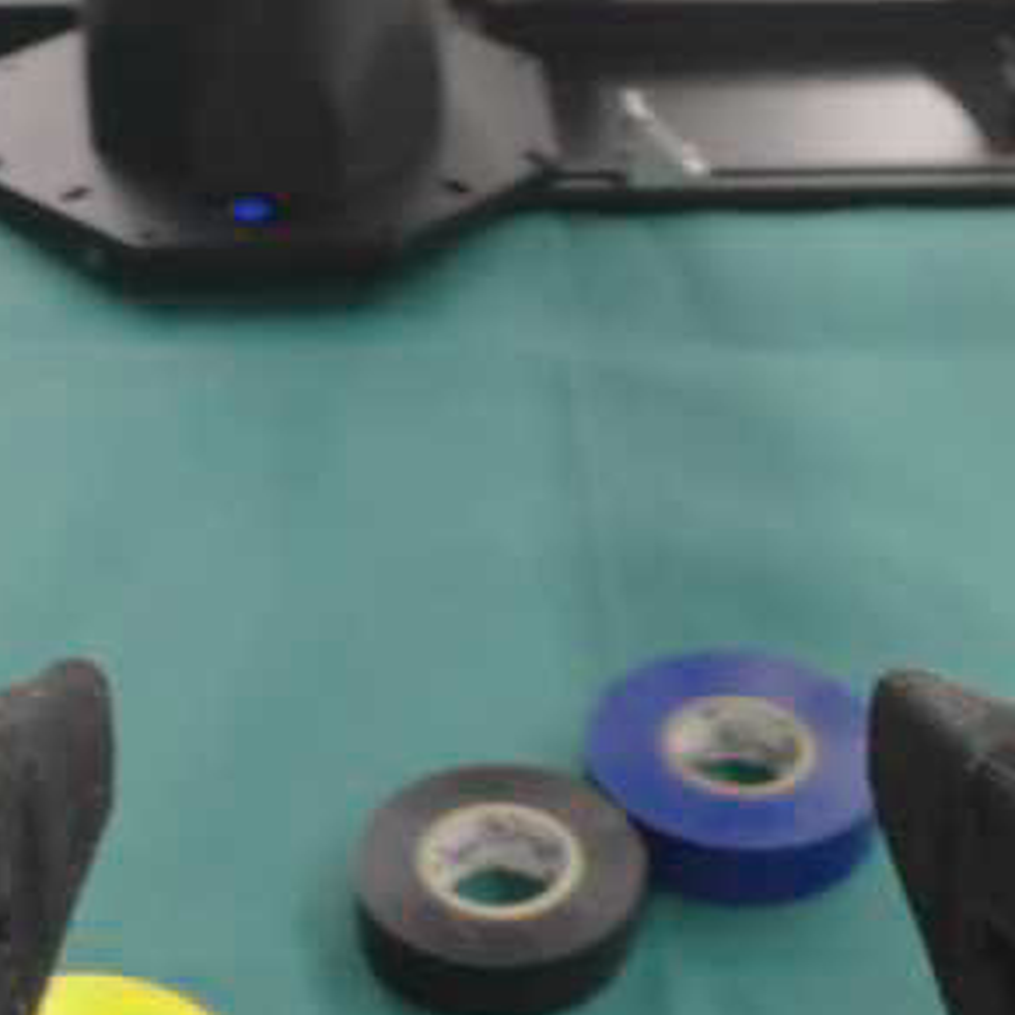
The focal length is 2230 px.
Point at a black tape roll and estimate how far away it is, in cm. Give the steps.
Pixel: (502, 876)
Edges: (358, 894), (642, 894)
Size in pixels = 642 − 358 = 284 px
True size ≈ 6.4 cm
Depth = focal length × true size ÷ size in pixels = 2230 × 6.4 ÷ 284 = 50.3 cm
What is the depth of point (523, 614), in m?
0.615
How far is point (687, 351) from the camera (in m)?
0.729
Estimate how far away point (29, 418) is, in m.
0.685
